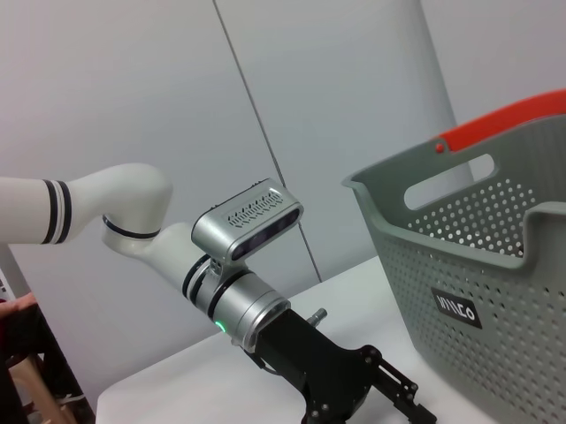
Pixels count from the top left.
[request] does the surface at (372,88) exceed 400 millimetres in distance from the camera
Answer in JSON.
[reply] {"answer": true}
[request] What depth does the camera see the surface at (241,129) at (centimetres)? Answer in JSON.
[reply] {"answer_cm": 82}
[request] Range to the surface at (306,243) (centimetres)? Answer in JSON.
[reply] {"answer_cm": 87}
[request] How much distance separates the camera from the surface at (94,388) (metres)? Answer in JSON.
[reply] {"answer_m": 0.80}
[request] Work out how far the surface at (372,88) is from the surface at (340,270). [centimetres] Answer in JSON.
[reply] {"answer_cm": 30}
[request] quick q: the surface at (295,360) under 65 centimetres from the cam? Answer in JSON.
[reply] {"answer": true}
